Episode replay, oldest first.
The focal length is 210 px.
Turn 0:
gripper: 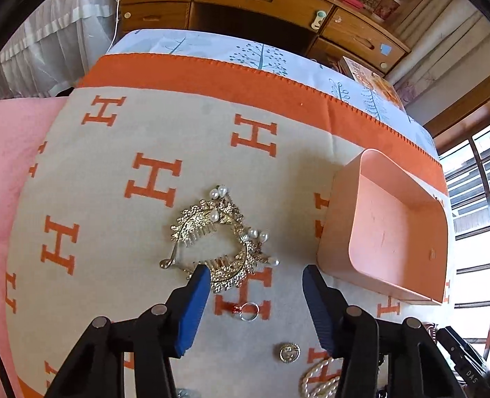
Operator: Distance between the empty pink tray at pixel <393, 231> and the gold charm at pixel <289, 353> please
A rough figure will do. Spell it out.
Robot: Eighteen centimetres
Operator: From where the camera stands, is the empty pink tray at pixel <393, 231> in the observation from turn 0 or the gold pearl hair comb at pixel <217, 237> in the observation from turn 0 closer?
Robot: The gold pearl hair comb
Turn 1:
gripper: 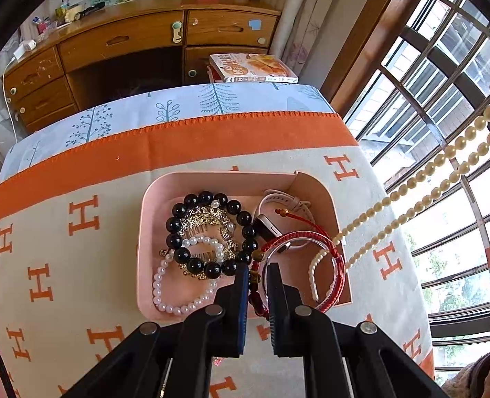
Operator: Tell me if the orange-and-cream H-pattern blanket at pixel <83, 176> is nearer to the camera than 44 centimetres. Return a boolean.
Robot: True
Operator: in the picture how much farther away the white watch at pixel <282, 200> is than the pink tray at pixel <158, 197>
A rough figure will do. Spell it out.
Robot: Four centimetres
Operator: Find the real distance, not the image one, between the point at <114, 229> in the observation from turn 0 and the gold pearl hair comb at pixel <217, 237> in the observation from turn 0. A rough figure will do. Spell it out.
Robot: Nine centimetres
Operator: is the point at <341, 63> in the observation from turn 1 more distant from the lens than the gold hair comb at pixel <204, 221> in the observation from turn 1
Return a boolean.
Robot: True
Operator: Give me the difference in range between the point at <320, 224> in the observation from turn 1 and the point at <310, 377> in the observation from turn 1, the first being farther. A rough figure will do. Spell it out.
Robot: Seventeen centimetres
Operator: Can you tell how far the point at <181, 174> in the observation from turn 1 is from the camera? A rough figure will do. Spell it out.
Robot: Nineteen centimetres
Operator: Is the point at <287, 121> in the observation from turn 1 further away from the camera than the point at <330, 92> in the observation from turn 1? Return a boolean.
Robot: False
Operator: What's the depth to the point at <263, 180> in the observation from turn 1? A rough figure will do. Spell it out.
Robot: Twenty-one centimetres
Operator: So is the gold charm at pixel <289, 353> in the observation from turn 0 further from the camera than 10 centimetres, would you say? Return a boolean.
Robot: True
